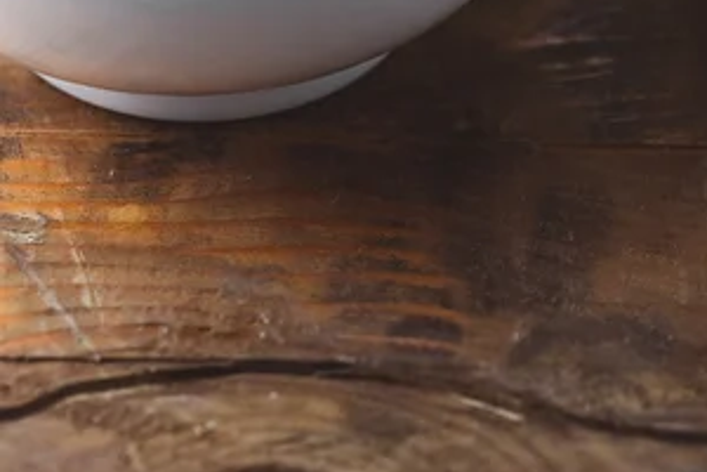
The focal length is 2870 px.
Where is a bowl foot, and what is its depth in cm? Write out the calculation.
Pixel: (213, 102)
Opposite edges: (41, 79), (385, 57)
Size in pixels = √((385 − 41)² + (79 − 57)²) = 345 px
Actual size ≈ 4.8 cm
Depth = focal length × actual size / size in pixels = 2870 × 4.8 / 345 = 39.9 cm
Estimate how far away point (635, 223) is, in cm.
39.2
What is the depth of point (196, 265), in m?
0.386
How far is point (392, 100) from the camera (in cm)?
40.9
